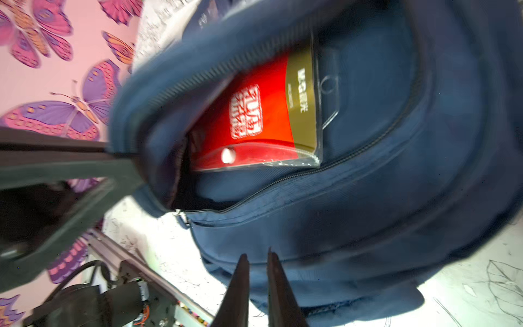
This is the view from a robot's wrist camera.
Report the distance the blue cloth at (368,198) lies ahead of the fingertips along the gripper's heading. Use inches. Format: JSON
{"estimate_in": 0.8}
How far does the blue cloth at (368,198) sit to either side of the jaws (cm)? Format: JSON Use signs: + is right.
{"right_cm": 6.3}
